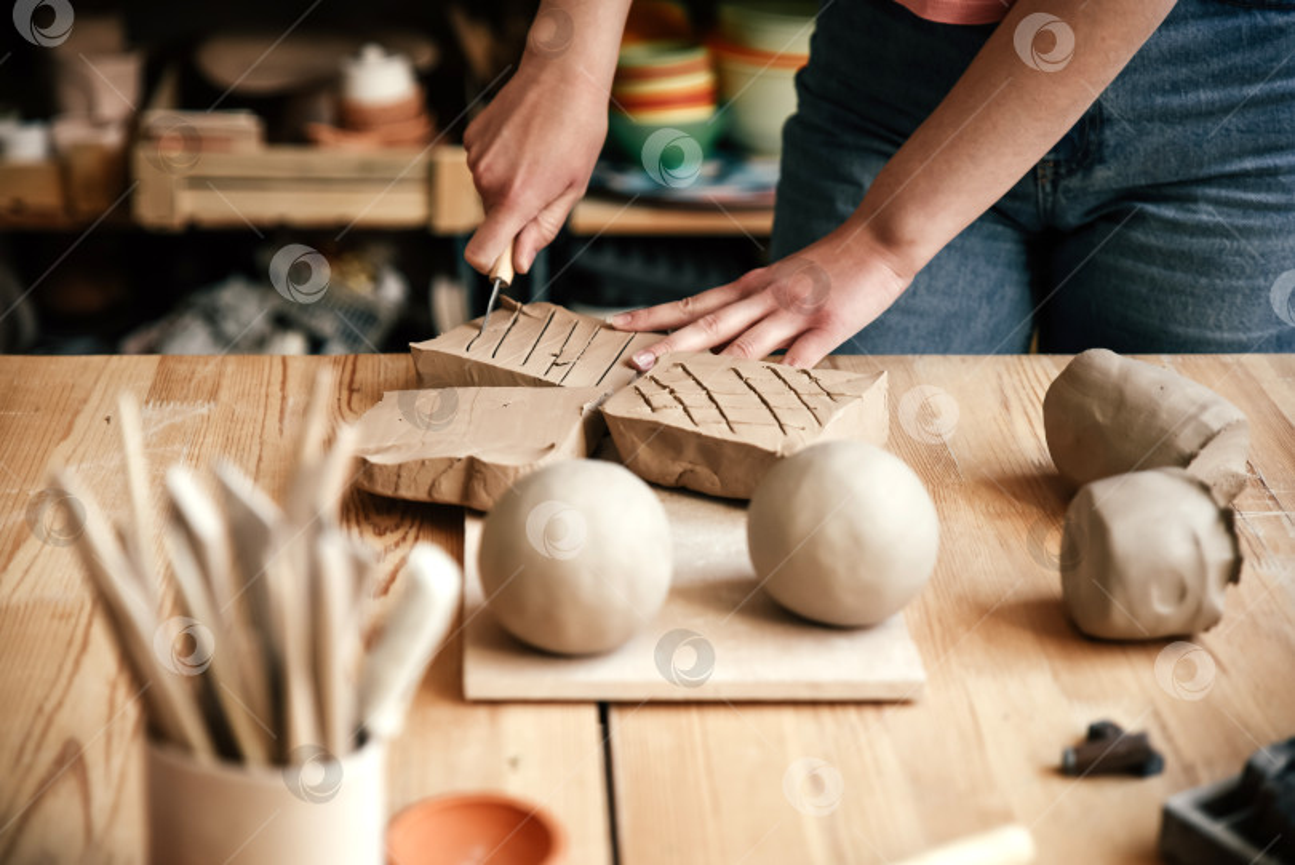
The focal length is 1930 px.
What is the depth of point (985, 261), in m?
1.57
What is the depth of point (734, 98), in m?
2.26
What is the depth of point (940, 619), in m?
1.16
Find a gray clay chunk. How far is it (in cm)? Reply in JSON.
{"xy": [1142, 424], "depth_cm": 123.4}
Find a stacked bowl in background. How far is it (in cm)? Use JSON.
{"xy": [662, 95], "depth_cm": 218.4}
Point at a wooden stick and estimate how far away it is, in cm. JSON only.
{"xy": [205, 609], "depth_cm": 87.6}
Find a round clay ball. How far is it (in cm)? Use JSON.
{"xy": [576, 557], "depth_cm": 105.2}
